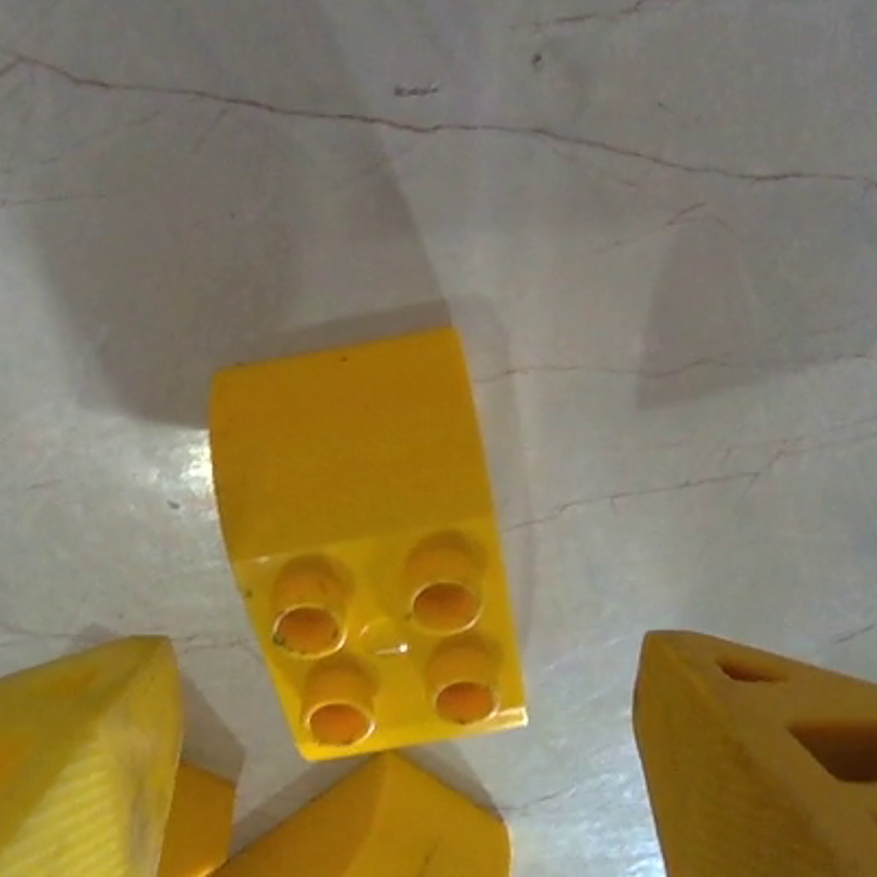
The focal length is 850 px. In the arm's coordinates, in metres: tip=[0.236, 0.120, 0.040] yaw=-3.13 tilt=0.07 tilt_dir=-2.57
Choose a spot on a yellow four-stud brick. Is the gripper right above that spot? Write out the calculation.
Yellow four-stud brick: pixel (367, 540)
Where the gripper would land: (401, 628)
Gap right in the image ≈ -0.004 m
Gap up in the image ≈ 0.012 m
Image right, in the arm's axes = (cos(yaw), sin(yaw)) = (cos(-3.13), sin(-3.13)) = (-1.000, -0.012)
Image up, in the arm's axes = (-sin(yaw), cos(yaw)) = (0.012, -1.000)
Move = gap right · image right + gap up · image up = -0.004 · (-1.000, -0.012) + 0.012 · (0.012, -1.000) = (0.004, -0.012) m
New position = tip + move = (0.236, 0.120) + (0.004, -0.012) = (0.240, 0.108) m
Length of the move = √(0.004² + (-0.012)²) = 0.013 m
Lined up (within 0.02 m)? 0.013 < 0.02, so yes
